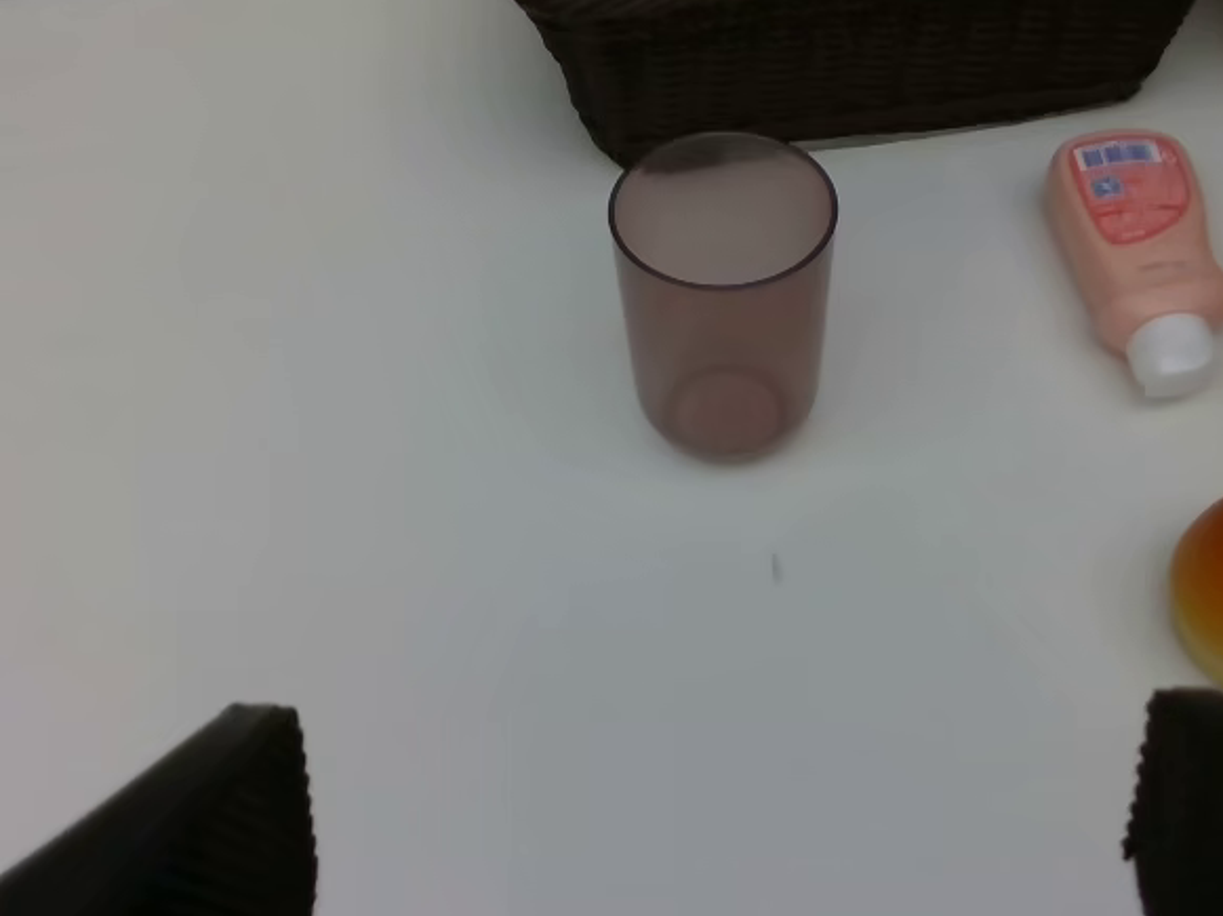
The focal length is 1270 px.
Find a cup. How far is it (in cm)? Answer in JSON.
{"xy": [723, 293], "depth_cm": 35.7}
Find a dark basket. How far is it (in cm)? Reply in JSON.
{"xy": [840, 20], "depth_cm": 46.7}
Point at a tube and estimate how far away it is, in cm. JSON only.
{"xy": [1139, 251], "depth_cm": 44.3}
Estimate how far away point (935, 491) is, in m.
0.43
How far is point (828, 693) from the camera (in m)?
0.38
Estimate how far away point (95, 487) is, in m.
0.44
